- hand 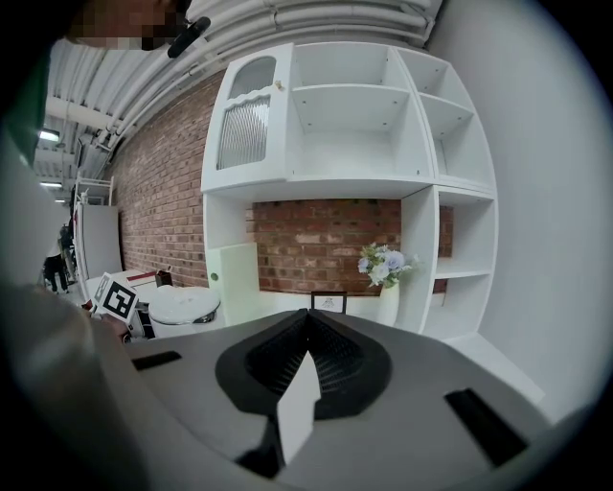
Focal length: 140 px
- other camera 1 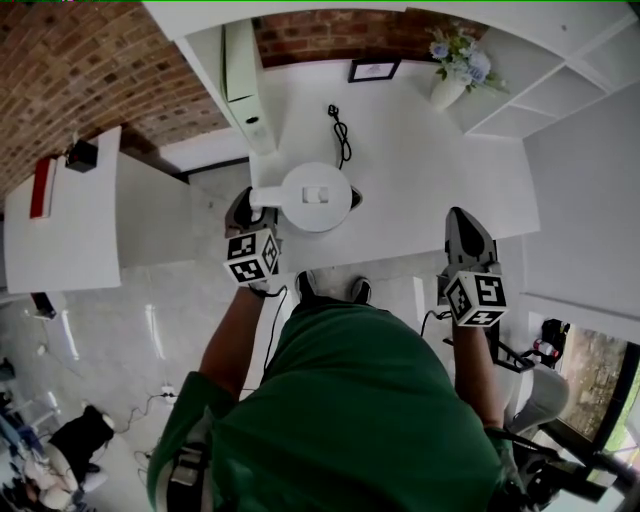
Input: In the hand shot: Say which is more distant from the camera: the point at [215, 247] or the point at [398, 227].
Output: point at [398, 227]
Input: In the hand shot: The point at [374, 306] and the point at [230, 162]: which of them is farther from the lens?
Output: point at [374, 306]
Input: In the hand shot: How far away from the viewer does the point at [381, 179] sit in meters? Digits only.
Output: 0.334
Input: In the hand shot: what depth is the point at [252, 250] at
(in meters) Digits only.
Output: 0.615
